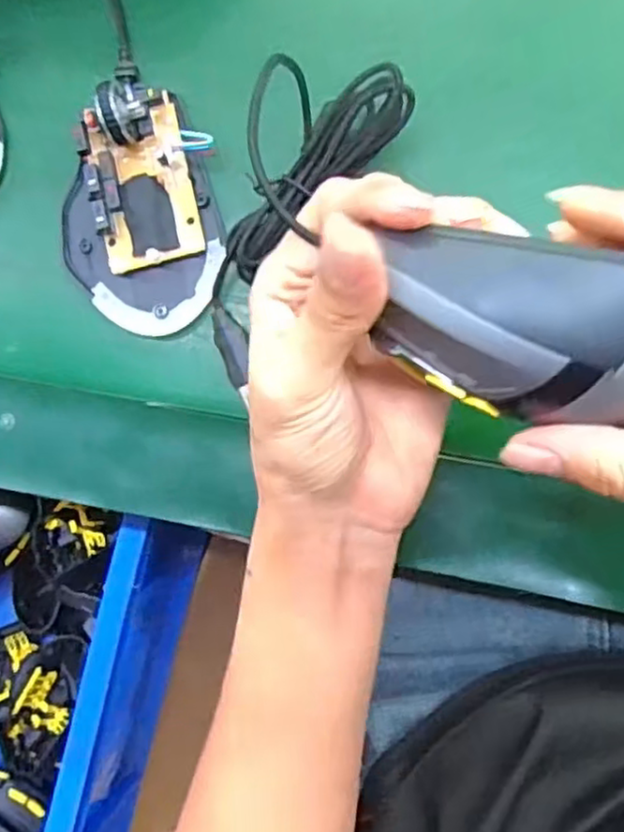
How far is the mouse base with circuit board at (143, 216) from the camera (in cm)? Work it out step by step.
Endpoints: (131, 63), (131, 334)
True span: about 11.9 cm
Span in pixels = 334 - 63 = 271 px
Focal length: about 700 px
Depth = focal length * true span / span in pixels = 700 * 11.9 / 271 = 30.7 cm
